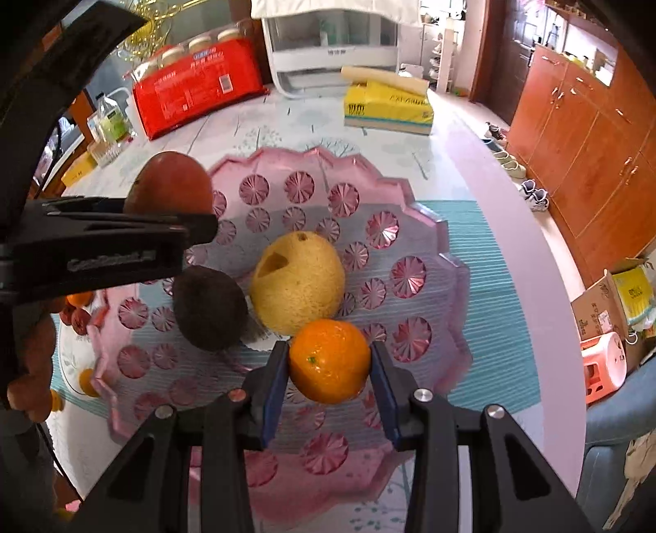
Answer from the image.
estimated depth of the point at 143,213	0.106 meters
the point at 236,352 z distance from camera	0.183 meters
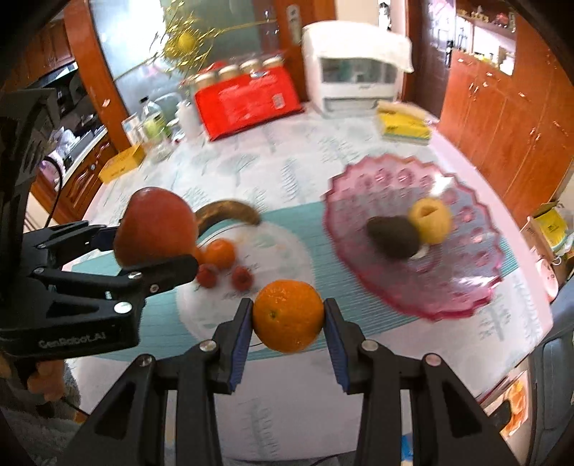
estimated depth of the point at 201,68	0.496 meters
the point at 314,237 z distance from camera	0.324 meters
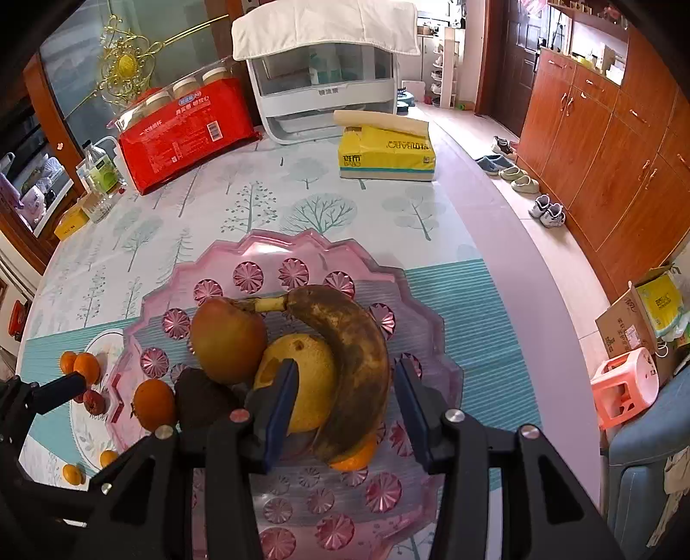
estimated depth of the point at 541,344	0.208 meters
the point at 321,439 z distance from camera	0.123 meters
